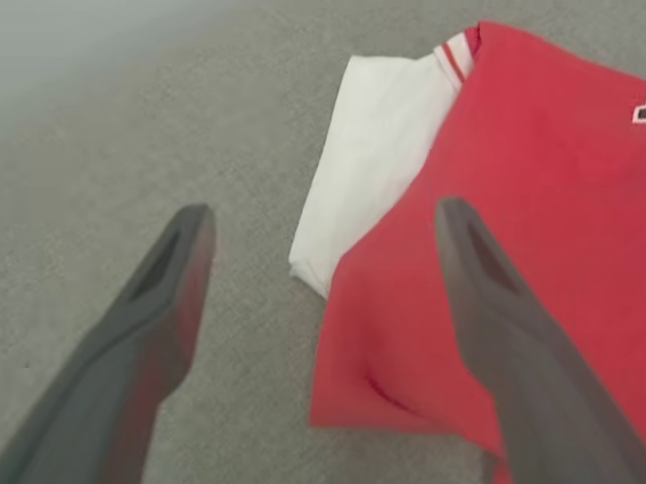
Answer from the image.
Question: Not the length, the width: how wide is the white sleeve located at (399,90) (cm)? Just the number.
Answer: 4.6

